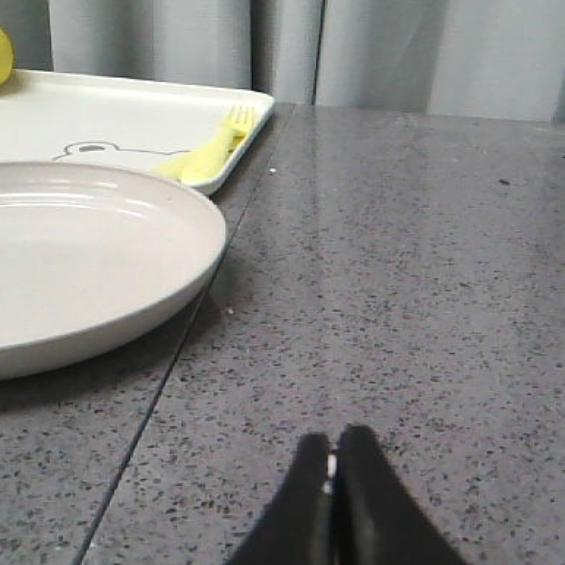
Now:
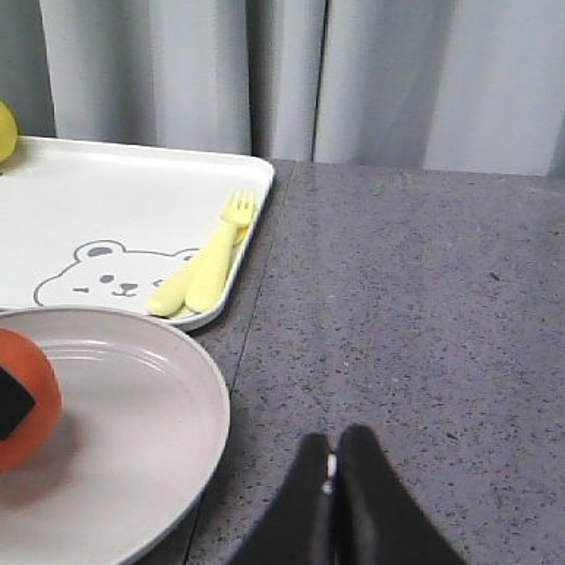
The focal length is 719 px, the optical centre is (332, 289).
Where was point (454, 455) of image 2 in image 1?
[468, 297]
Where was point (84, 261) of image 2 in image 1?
[74, 154]
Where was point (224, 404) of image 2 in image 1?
[219, 228]
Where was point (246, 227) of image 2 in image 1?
[244, 136]
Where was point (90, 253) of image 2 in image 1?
[81, 149]
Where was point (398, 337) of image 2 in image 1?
[405, 217]
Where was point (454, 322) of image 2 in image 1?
[463, 209]
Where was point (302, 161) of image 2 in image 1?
[303, 104]
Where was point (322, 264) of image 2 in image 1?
[324, 167]
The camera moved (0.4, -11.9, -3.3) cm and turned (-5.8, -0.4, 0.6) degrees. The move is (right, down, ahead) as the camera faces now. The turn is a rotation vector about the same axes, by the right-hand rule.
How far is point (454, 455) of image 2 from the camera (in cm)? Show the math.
Match in image 1: (468, 297)
Lens distortion: small
With the camera's turn undone = (468, 297) rotated by (5.8, 0.4, -0.6) degrees = (473, 223)
Parallax in y = 223 - 455 = -232 px
Pixels from centre = 223 - 289 = -66 px
Depth = (focal length × move down - pixels from centre × move ahead) / parallax = (719 × (-11.9) - (-66) × (-3.3)) / (-232) = (-8556.1 - 217.8) / (-232) = -8773.9 / (-232) = 37.8 cm
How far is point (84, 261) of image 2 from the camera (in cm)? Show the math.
Match in image 1: (74, 154)
Lens distortion: small
With the camera's turn undone = (74, 154) rotated by (5.8, 0.4, -0.6) degrees = (72, 80)
Parallax in y = 80 - 261 = -181 px
Pixels from centre = 80 - 289 = -209 px
Depth = (focal length × move down - pixels from centre × move ahead) / parallax = (719 × (-11.9) - (-209) × (-3.3)) / (-181) = (-8556.1 - 689.7) / (-181) = -9245.8 / (-181) = 51.1 cm
